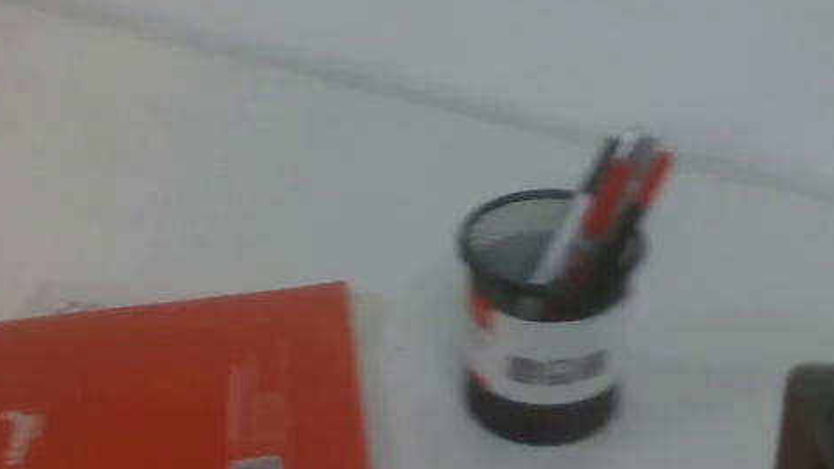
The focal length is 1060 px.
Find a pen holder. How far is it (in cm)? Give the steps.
Position in the image: (545, 346)
Endpoints: (552, 190), (552, 443)
Size in pixels = 443 - 190 = 253 px
Actual size: about 13.0 cm
Distance = focal length * actual size / size in pixels = 1060 * 13.0 / 253 = 54.5 cm
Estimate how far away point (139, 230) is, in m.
0.73
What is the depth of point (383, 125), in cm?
87.4
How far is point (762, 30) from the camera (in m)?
0.71
